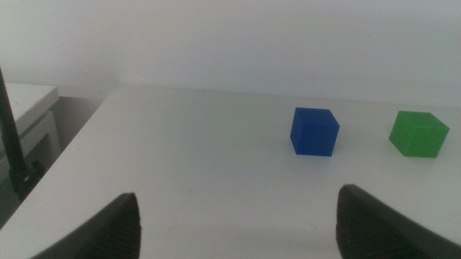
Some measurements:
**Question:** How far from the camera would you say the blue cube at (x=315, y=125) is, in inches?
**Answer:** 17.2 in

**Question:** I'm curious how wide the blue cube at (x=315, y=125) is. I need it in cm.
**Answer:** 6.6 cm

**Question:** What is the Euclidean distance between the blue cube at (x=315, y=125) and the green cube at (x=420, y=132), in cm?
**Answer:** 15.0 cm

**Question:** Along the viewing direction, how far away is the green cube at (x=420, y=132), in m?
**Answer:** 0.455 m

